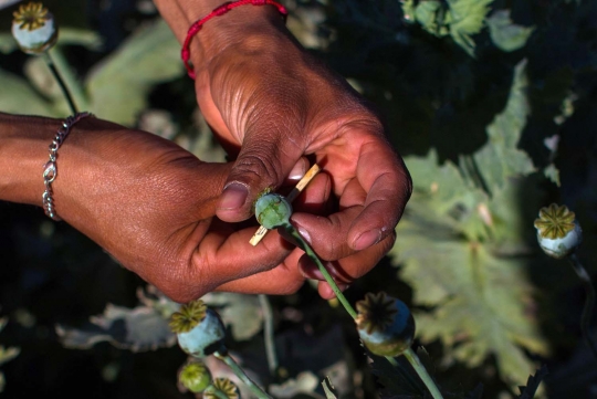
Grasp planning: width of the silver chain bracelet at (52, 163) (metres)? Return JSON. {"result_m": 0.005}
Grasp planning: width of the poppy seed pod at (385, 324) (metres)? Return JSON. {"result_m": 0.033}
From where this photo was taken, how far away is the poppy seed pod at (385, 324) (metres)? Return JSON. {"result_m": 0.534}
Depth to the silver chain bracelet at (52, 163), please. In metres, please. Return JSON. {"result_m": 0.719}
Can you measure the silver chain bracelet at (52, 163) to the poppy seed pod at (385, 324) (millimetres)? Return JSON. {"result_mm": 289}
